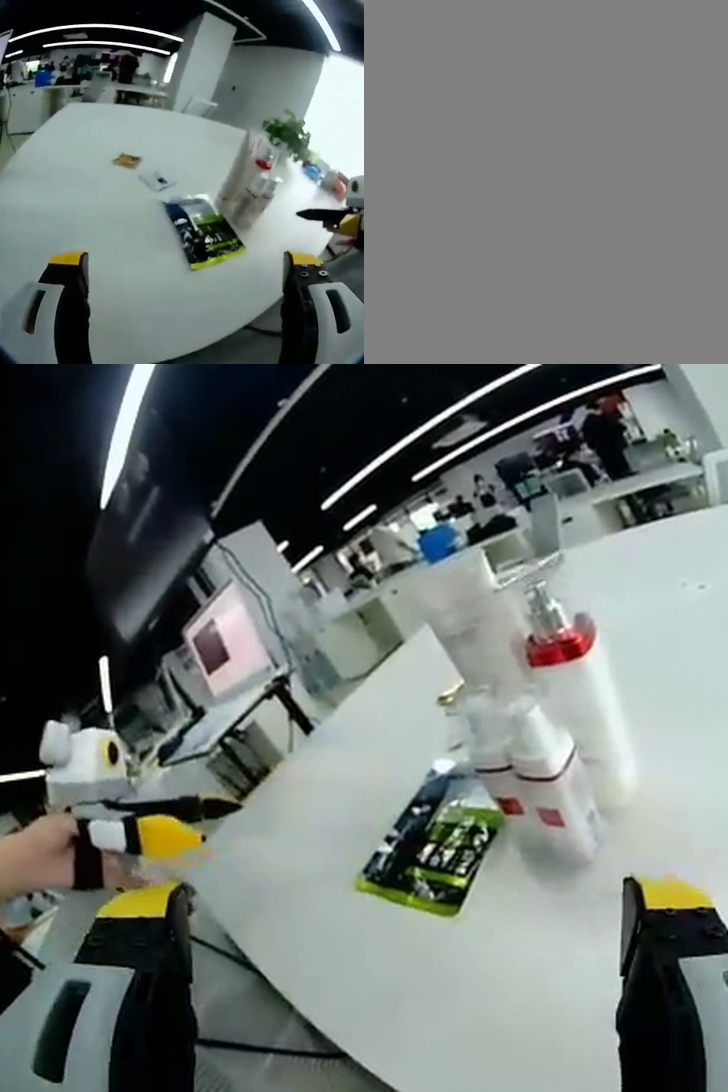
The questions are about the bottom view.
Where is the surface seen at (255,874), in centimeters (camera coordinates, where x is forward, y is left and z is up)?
(43.3, 13.8, -18.0)

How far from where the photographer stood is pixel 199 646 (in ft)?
3.157

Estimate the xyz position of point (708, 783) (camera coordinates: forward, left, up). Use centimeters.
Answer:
(16.5, -22.0, -3.8)

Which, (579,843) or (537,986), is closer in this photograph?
(537,986)

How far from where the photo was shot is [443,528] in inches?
101.72

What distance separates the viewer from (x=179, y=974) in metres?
0.072

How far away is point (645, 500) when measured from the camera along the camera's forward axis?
6.823 feet

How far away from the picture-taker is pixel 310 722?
103.4 centimetres

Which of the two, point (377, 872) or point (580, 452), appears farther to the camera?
point (580, 452)

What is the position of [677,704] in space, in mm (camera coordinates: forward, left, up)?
(234, -258, 19)

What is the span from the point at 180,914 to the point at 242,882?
382mm

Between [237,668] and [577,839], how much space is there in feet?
2.806

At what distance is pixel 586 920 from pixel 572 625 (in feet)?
0.538

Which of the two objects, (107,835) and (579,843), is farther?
(107,835)

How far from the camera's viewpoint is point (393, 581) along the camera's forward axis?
3.286 metres

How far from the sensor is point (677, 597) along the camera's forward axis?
34.7 centimetres

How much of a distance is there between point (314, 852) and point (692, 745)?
1.239ft

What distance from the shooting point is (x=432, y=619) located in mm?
229

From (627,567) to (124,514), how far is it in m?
1.110

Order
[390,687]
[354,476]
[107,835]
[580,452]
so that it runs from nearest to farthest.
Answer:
[107,835] < [390,687] < [580,452] < [354,476]

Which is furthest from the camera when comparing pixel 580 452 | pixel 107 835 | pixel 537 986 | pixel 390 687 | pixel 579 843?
pixel 580 452

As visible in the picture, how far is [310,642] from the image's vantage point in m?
4.060

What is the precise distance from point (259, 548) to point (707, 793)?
482.8 centimetres
